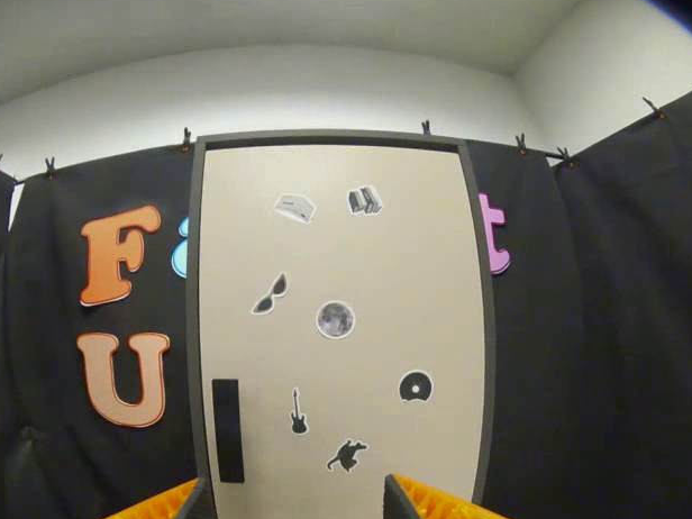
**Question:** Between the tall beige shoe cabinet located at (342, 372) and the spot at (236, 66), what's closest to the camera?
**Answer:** The tall beige shoe cabinet located at (342, 372).

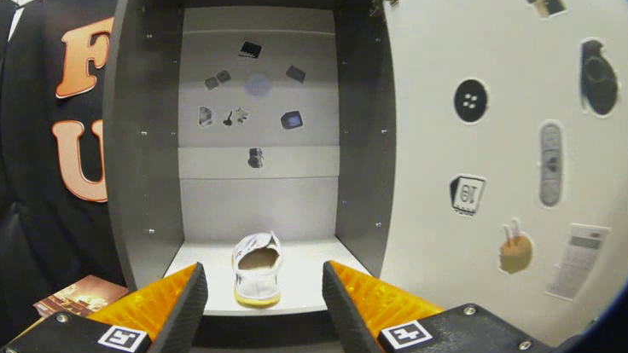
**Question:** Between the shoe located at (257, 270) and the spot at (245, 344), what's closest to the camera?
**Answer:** The shoe located at (257, 270).

